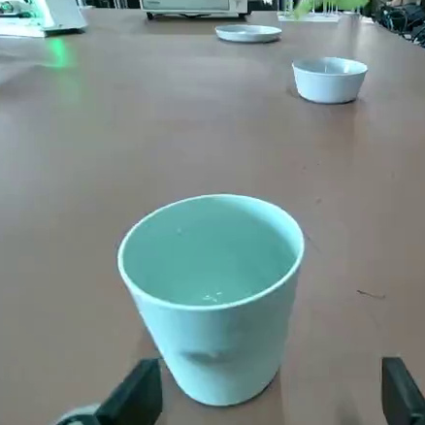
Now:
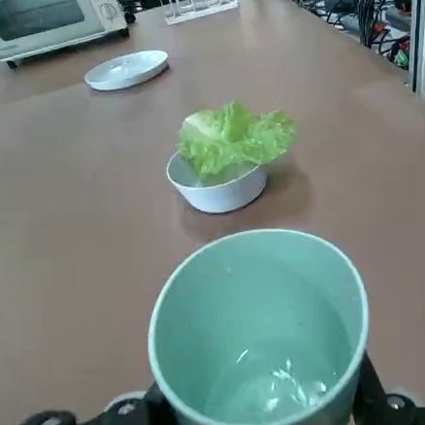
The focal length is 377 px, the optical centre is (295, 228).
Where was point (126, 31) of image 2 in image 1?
[245, 17]
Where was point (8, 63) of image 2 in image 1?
[148, 15]
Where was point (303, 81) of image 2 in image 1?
[388, 64]
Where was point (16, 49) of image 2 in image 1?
[158, 4]
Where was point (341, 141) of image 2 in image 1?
[414, 93]
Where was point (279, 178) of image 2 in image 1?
[365, 98]
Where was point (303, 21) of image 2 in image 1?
[392, 38]
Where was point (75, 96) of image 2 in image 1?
[203, 39]
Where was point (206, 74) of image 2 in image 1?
[310, 47]
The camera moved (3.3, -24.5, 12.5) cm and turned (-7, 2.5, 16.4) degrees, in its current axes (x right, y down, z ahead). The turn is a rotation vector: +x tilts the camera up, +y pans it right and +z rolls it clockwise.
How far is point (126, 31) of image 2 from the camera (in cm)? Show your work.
Same point in image 1: (245, 17)
Lens distortion: small
With the camera's turn undone = (245, 17) rotated by (7, -2.5, -16.4) degrees = (154, -22)
Parallax in y = -22 - 31 = -53 px
Pixels from centre = -22 - 228 = -250 px
Depth = (focal length * move down - pixels from centre * move ahead) / parallax = (377 * (-24.5) - (-250) * 12.5) / (-53) = (-9236.5 - (-3125)) / (-53) = -6111.5 / (-53) = 115.3 cm
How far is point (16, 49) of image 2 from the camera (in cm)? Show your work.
Same point in image 1: (158, 4)
Lens distortion: small
With the camera's turn undone = (158, 4) rotated by (7, -2.5, -16.4) degrees = (56, -11)
Parallax in y = -11 - 49 = -60 px
Pixels from centre = -11 - 228 = -239 px
Depth = (focal length * move down - pixels from centre * move ahead) / parallax = (377 * (-24.5) - (-239) * 12.5) / (-60) = (-9236.5 - (-2987.5)) / (-60) = -6249 / (-60) = 104.2 cm
